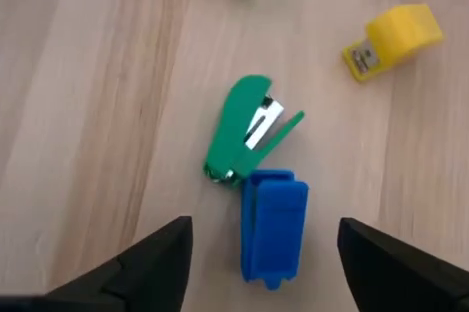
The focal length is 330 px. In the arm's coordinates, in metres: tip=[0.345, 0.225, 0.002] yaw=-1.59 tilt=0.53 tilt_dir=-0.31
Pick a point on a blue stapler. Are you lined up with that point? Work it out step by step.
Blue stapler: pixel (274, 194)
Spot straight below the gripper: (271, 233)
Offset right in the image: about -0.001 m
Offset up in the image: about 0.012 m
Image right, in the arm's axes = (cos(yaw), sin(yaw)) = (cos(-1.59), sin(-1.59)) = (-0.019, -1.000)
Image up, in the arm's axes = (-sin(yaw), cos(yaw)) = (1.000, -0.019)
Move = offset right * image right + offset up * image up = -0.001 * (-0.019, -1.000) + 0.012 * (1.000, -0.019) = (0.012, 0.001) m
Target = tip + move = (0.345, 0.225) + (0.012, 0.001) = (0.357, 0.226) m
Distance to move = sqrt(0.012^2 + 0.001^2) = 0.012 m
Lined up (within 0.02 m)? 0.012 < 0.02, so yes
